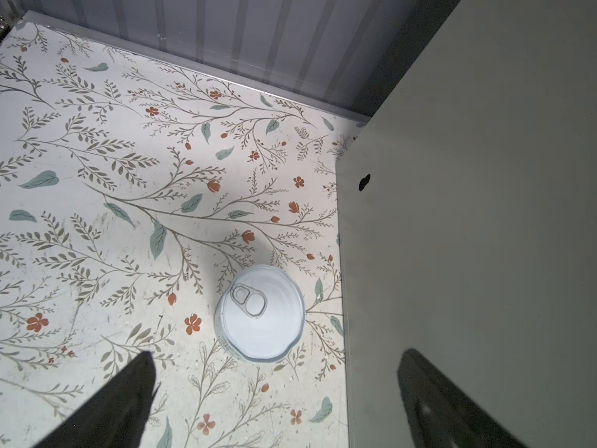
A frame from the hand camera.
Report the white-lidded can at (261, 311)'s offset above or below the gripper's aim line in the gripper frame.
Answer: 3.1 in down
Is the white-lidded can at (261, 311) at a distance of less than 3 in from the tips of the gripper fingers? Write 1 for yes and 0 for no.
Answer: 0
